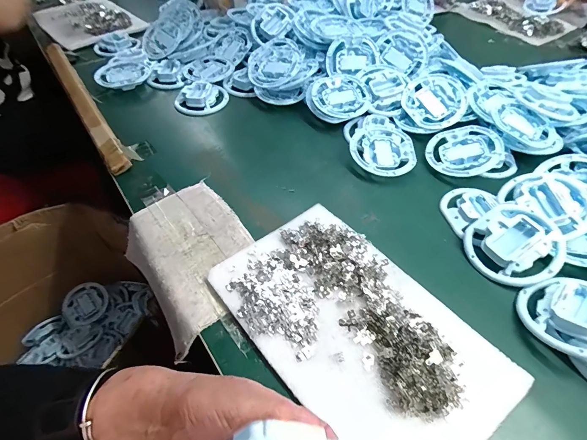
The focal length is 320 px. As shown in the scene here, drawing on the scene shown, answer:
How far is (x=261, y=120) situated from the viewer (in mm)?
603

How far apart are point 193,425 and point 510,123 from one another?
2.017 feet

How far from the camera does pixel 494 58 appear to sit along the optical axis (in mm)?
891

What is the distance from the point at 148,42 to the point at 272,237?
70.6 centimetres

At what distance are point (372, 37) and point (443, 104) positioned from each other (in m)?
0.204

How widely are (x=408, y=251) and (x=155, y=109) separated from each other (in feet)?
1.832

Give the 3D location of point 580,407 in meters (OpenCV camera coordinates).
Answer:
(0.289, 0.189, 0.318)

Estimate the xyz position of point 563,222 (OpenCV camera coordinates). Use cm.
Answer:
(34.7, 0.4, 40.6)

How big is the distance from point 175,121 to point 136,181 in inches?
6.63

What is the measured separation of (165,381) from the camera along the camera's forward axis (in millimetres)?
261

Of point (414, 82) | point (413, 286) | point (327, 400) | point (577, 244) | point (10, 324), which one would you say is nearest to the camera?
point (327, 400)

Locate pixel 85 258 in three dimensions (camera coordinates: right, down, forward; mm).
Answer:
(-546, 102, 830)

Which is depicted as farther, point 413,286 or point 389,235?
point 389,235

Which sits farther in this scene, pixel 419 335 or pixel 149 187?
pixel 149 187

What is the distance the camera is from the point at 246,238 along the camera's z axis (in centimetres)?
42.5

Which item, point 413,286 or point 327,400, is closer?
point 327,400

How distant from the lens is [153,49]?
2.682 feet

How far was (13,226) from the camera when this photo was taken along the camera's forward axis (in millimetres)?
672

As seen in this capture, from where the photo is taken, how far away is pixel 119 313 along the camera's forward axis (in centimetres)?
88.9

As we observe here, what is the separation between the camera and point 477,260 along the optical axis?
40.5 cm

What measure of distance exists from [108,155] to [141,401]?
0.402m

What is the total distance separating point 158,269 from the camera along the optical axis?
15.41 inches

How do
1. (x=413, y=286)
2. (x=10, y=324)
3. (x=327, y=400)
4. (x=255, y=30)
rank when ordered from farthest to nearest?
(x=10, y=324) > (x=255, y=30) > (x=413, y=286) > (x=327, y=400)
